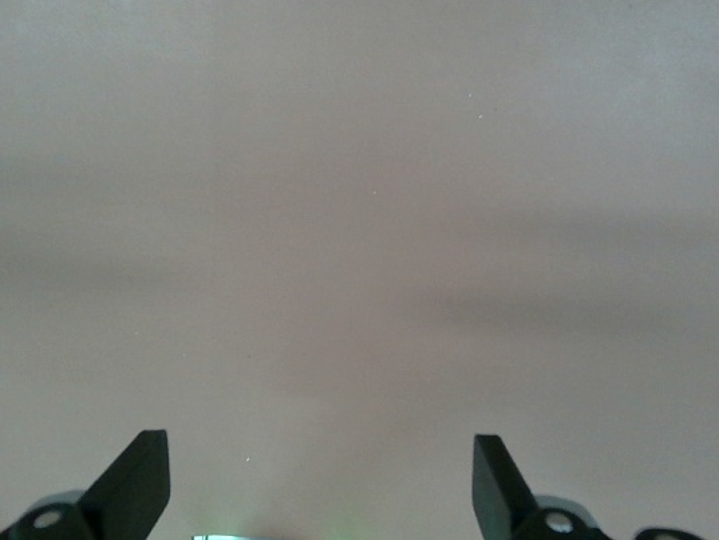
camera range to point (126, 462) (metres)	0.13
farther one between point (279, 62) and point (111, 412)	point (111, 412)
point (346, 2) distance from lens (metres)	0.47
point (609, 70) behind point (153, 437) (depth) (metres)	0.34
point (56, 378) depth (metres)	0.60
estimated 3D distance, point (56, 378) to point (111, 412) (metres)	0.07
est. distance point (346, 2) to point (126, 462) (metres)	0.45
